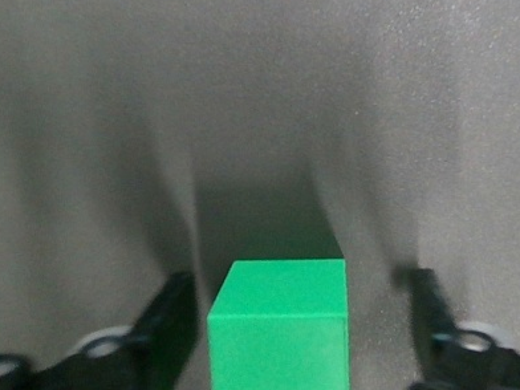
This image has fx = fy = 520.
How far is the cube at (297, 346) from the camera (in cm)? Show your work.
True size ~ 3.3 cm
Edge pixels: (208, 346), (348, 346)
Apparent size = 348 - 208 = 140 px
Depth = focal length * true size / apparent size = 520 * 3.3 / 140 = 12.3 cm
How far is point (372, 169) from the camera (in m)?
0.153
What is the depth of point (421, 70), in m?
0.150
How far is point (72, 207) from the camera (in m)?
0.153
